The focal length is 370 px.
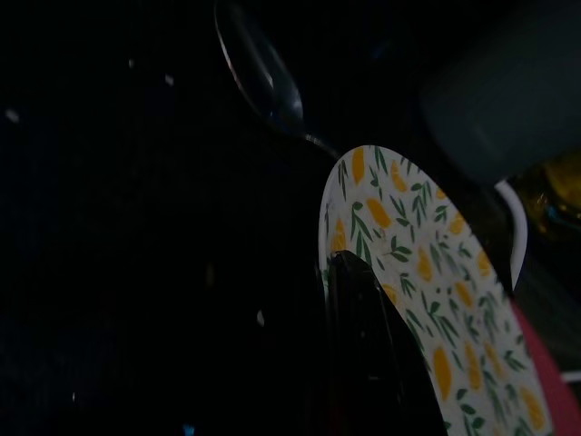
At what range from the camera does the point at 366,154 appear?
5.87 inches

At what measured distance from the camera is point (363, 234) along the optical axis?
0.493 feet

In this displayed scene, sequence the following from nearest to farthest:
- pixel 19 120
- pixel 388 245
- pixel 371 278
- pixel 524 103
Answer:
1. pixel 371 278
2. pixel 19 120
3. pixel 388 245
4. pixel 524 103

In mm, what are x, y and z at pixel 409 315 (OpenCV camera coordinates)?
(52, 43, 164)

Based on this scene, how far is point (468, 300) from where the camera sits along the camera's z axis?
0.627 feet

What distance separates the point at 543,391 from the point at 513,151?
17.0cm

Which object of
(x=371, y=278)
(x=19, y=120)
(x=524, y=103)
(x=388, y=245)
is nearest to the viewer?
(x=371, y=278)

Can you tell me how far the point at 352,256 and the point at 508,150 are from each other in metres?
0.247

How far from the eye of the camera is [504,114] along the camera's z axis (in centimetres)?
26.9

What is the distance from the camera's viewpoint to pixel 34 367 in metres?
0.095

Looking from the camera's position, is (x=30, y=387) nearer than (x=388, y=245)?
Yes

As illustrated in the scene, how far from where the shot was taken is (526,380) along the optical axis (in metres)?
0.181

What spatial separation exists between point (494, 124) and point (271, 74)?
0.603ft

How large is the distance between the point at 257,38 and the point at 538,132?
207 mm

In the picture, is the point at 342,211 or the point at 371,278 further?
the point at 342,211

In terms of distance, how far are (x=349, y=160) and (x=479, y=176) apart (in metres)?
0.211

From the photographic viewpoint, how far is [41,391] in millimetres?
94

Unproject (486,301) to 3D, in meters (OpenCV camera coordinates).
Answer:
(0.102, 0.043, 0.194)

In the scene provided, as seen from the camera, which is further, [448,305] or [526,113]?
[526,113]

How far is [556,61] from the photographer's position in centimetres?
24.0

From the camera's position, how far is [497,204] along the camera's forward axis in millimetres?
324

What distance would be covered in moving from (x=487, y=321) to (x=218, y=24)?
20.3cm

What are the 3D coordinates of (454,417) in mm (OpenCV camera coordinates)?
(65, 80, 148)
